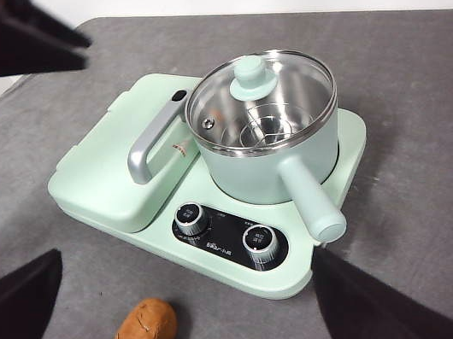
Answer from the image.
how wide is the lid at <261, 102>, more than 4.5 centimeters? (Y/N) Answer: Y
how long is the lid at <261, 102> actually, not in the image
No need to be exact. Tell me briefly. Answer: 15 centimeters end to end.
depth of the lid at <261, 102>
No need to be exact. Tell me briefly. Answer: 41 centimeters.
